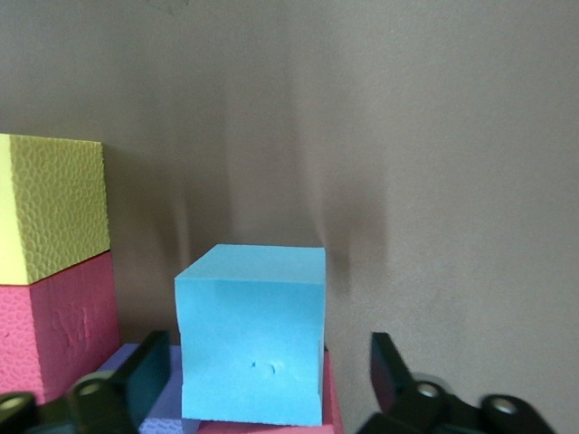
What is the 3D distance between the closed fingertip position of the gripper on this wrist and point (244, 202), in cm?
7.7

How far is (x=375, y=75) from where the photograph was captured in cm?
17.1

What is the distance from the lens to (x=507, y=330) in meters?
0.186

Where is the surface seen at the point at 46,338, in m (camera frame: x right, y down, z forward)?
(-0.104, 0.050, 0.147)

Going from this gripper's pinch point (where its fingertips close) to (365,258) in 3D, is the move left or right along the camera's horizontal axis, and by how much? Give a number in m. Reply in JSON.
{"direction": "right", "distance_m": 0.049}

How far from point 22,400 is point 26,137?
0.097 metres

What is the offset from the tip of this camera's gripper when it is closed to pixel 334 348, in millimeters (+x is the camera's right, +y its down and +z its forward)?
(34, 9, 31)

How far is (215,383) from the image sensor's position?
0.136 metres

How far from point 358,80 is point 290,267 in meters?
0.098

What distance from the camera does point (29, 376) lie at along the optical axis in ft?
0.472

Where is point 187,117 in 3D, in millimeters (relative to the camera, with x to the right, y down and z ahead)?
(-54, -53, 181)

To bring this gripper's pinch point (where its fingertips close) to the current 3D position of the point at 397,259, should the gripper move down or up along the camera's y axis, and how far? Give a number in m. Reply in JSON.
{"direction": "up", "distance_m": 0.042}

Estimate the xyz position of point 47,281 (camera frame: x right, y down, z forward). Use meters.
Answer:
(-0.105, 0.026, 0.148)

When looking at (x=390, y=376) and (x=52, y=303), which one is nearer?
(x=390, y=376)

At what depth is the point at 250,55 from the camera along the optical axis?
0.174 m

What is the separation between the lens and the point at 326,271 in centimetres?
18.8

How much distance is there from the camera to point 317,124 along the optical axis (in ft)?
0.580

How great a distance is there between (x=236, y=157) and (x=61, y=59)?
0.105 m

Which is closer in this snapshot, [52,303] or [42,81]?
[52,303]

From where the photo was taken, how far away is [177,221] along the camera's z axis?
0.191 metres

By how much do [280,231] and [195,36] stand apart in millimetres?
107

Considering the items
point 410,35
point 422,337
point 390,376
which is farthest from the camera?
point 422,337

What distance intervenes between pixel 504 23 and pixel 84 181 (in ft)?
0.708

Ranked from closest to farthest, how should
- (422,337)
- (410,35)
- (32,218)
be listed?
1. (32,218)
2. (410,35)
3. (422,337)

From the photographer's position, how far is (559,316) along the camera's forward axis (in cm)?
18.2

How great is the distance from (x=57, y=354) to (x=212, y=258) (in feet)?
0.261
